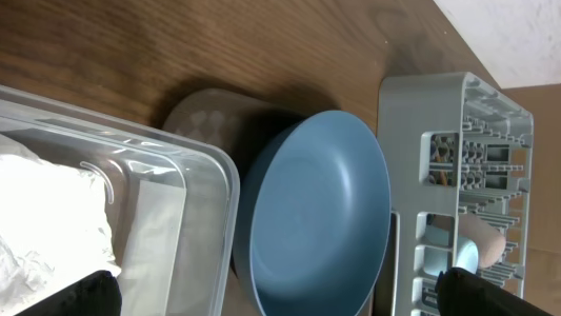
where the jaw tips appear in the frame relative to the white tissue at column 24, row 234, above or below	below
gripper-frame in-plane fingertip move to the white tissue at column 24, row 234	12 centimeters left; 3 centimeters down
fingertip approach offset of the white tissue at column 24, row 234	6 centimeters
